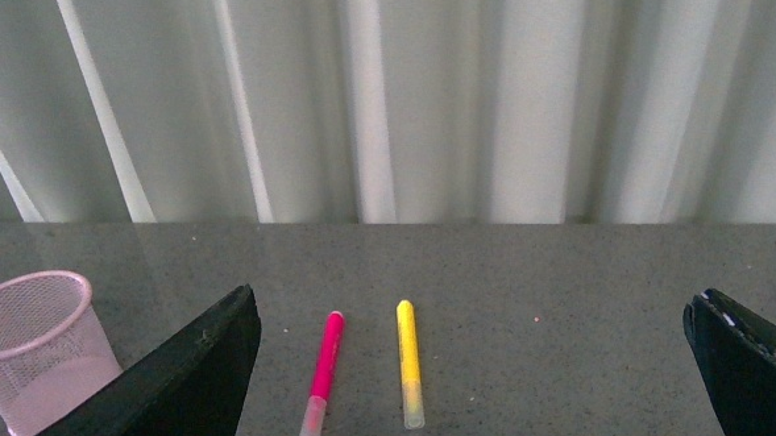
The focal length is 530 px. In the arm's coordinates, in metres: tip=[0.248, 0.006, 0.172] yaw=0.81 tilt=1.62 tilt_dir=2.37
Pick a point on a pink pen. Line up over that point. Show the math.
Pink pen: pixel (320, 390)
Spot straight below the gripper: below the picture
Gap right in the picture ≈ -0.096 m
Gap up in the picture ≈ 0.224 m
Picture right, in the arm's axes = (cos(yaw), sin(yaw)) = (cos(0.81), sin(0.81)) = (0.689, 0.724)
Picture up, in the arm's axes = (-sin(yaw), cos(yaw)) = (-0.724, 0.689)
Move = gap right * picture right + gap up * picture up = -0.096 * (0.689, 0.724) + 0.224 * (-0.724, 0.689) = (-0.228, 0.085) m
Target = tip + move = (0.248, 0.006) + (-0.228, 0.085) = (0.020, 0.091) m
Length of the move = sqrt((-0.228)^2 + 0.085^2) = 0.243 m
Lined up before the move (within 0.02 m)? 0.243 >= 0.02, so no
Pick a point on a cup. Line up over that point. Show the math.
Cup: pixel (57, 357)
Spot straight below the gripper: below the picture
Gap right in the picture ≈ -0.265 m
Gap up in the picture ≈ 0.188 m
Picture right, in the arm's axes = (cos(yaw), sin(yaw)) = (cos(0.81), sin(0.81)) = (0.689, 0.724)
Picture up, in the arm's axes = (-sin(yaw), cos(yaw)) = (-0.724, 0.689)
Move = gap right * picture right + gap up * picture up = -0.265 * (0.689, 0.724) + 0.188 * (-0.724, 0.689) = (-0.319, -0.062) m
Target = tip + move = (0.248, 0.006) + (-0.319, -0.062) = (-0.071, -0.056) m
Length of the move = sqrt((-0.319)^2 + (-0.062)^2) = 0.325 m
Lined up before the move (within 0.02 m)? 0.325 >= 0.02, so no
